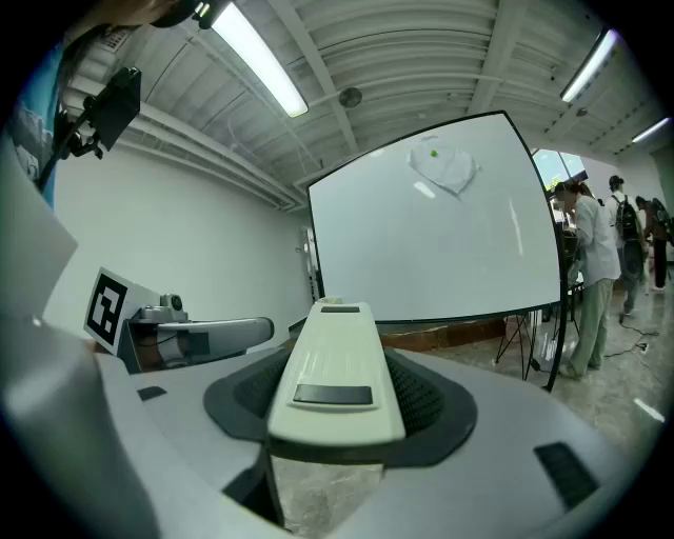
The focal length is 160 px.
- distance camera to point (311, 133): 1.63 metres
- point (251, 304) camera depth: 2.00 metres
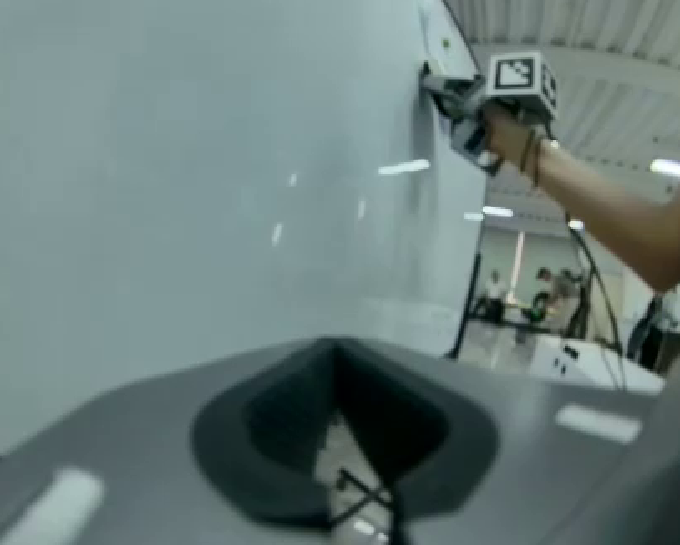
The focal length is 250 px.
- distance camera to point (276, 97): 0.19 metres
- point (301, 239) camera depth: 0.25 metres
